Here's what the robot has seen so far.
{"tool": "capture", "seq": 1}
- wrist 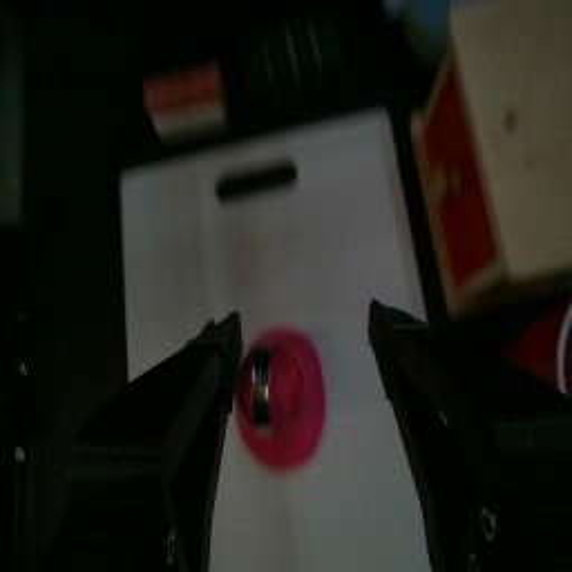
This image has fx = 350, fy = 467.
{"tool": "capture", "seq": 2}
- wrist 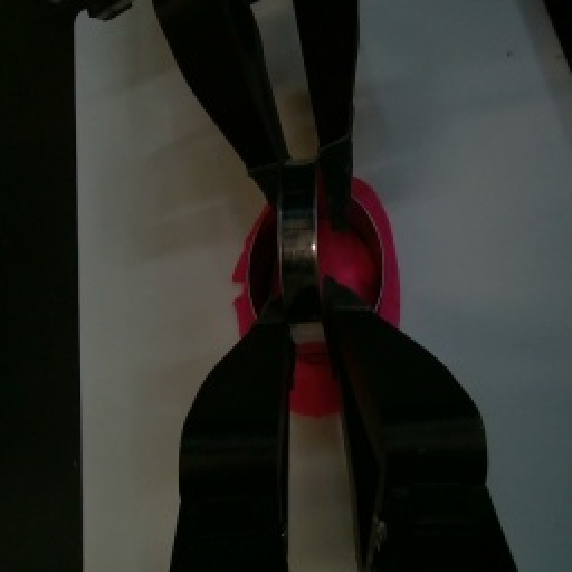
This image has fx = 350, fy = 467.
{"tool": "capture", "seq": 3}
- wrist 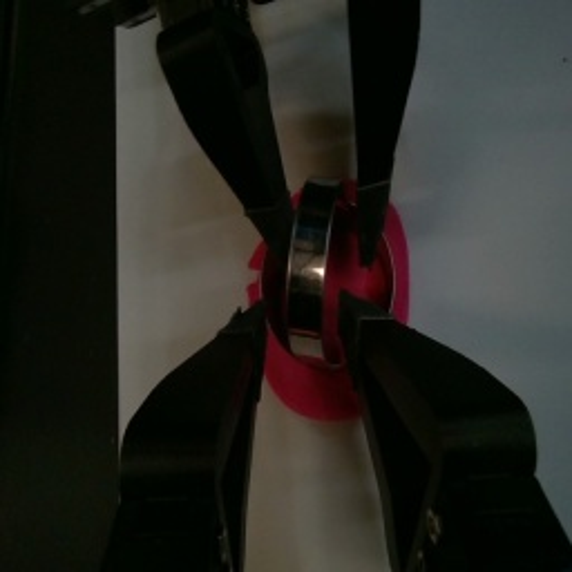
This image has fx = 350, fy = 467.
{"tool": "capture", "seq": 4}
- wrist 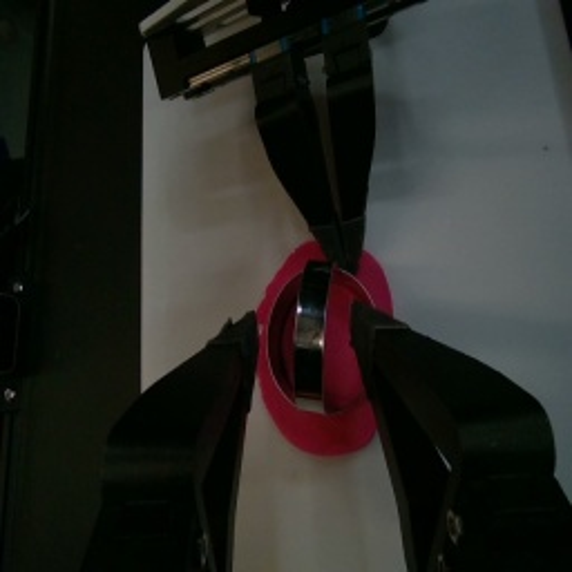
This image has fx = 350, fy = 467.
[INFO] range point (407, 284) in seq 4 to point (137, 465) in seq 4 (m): 0.167
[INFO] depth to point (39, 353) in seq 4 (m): 0.247
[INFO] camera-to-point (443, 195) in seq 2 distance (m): 0.153
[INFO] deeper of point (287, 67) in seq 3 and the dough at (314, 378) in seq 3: point (287, 67) in seq 3
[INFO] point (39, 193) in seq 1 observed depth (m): 0.399
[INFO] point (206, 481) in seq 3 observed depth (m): 0.071
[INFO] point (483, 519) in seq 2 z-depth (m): 0.066
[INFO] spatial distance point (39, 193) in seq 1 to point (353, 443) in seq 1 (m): 0.400
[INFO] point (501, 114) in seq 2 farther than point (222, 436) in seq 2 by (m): 0.080
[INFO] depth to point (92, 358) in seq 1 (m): 0.346
